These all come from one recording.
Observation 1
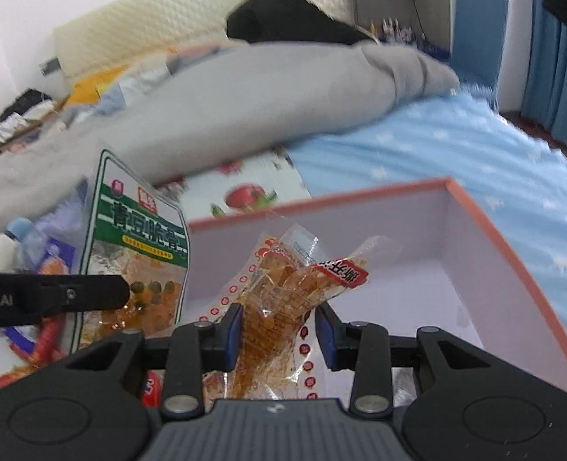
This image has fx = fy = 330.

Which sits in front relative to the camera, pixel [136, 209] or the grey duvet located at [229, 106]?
pixel [136, 209]

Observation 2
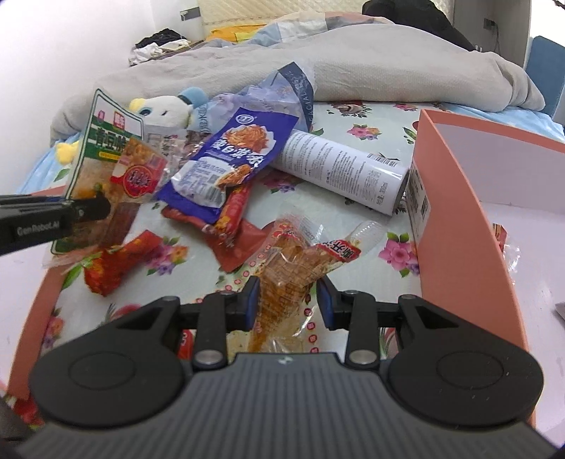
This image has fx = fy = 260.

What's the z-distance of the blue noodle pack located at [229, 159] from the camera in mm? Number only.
306

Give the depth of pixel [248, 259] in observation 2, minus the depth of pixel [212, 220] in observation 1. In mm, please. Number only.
-67

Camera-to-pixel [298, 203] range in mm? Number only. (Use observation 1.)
321

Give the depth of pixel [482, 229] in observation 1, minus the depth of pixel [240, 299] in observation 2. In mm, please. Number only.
160

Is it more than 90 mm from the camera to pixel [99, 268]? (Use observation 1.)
yes

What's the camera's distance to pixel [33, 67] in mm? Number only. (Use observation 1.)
1490

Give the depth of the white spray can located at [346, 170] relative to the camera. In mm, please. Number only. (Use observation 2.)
272

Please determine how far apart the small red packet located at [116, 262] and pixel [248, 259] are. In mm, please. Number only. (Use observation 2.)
139

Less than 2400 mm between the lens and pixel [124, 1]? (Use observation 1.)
yes

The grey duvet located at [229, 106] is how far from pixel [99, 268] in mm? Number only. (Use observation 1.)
552

